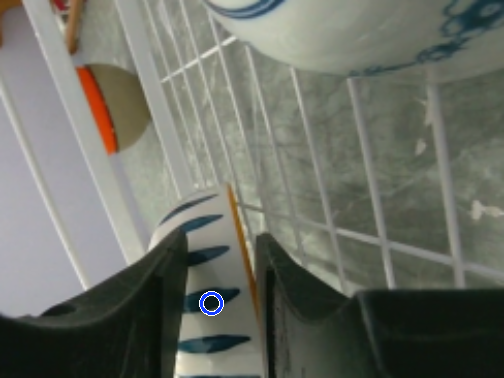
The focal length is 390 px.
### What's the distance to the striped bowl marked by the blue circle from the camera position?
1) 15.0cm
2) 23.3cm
1) 15.0cm

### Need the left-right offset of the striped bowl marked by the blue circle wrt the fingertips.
0.7cm to the left

